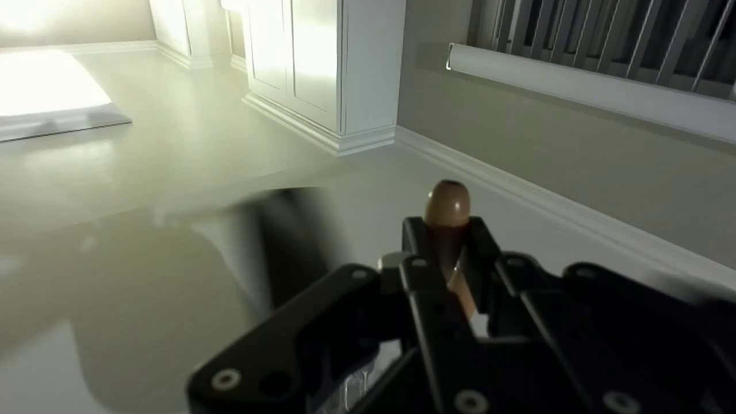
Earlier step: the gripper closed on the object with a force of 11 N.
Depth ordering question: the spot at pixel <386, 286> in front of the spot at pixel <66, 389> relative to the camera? Yes
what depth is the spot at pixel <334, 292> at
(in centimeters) Approx. 11.2 centimetres
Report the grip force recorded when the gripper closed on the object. 11 N
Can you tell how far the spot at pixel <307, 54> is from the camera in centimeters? Approx. 186.9 centimetres
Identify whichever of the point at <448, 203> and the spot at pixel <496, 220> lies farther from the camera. The spot at pixel <496, 220>
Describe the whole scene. A black gripper holds a brownish, rounded object above a smooth, pale floor in a room. White cabinets with trim at the base stand against a grey-beige wall, and a window with vertical slats is at the upper right. A bright white object lies on the floor at the left, and part of the view is blurred.
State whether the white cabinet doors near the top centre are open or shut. Shut
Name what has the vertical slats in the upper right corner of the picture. A window with vertical blinds
